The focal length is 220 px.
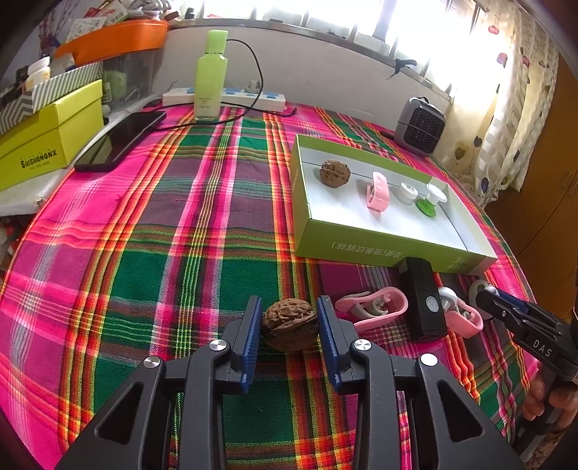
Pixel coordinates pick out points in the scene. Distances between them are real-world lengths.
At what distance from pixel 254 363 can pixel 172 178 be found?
0.610ft

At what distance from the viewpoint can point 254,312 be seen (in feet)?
0.334

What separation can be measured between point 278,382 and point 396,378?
0.064 m

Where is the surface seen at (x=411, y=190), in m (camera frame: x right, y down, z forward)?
(0.151, -0.068, 0.239)

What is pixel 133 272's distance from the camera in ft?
0.396

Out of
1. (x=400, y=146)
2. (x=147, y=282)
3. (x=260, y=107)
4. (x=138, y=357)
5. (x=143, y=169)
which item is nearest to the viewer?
(x=138, y=357)

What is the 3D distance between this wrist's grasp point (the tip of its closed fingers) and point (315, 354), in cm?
3.5

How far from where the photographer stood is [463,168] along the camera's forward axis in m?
0.611

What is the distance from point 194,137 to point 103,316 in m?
0.240

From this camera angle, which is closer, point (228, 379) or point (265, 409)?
point (228, 379)

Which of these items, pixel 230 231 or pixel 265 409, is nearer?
pixel 265 409

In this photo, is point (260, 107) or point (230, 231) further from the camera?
point (260, 107)

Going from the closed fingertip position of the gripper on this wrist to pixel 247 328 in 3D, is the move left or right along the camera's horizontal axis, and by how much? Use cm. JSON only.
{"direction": "left", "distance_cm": 1.7}

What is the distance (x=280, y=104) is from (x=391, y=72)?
16.65 inches

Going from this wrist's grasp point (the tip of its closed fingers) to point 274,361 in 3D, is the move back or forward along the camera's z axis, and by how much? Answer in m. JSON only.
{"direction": "back", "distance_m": 0.021}

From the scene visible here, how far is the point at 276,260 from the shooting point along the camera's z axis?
6.02 inches

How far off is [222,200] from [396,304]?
157 mm

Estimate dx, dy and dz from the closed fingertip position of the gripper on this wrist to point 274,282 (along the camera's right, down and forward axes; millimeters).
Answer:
(-9, -11, 12)

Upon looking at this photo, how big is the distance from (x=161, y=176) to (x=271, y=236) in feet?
0.433

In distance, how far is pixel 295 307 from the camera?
0.366 feet

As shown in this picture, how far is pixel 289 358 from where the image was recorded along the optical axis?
11.2cm

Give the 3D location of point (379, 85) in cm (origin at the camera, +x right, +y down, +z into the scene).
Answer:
(27.8, -48.7, 50.9)

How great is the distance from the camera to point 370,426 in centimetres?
4.1

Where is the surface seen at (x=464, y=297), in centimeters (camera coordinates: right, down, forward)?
(18.0, 5.4, 17.2)

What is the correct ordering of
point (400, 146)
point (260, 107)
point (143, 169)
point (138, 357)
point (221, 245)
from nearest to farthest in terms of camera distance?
point (138, 357) < point (221, 245) < point (143, 169) < point (260, 107) < point (400, 146)

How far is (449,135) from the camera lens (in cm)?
57.7

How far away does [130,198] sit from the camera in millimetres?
160
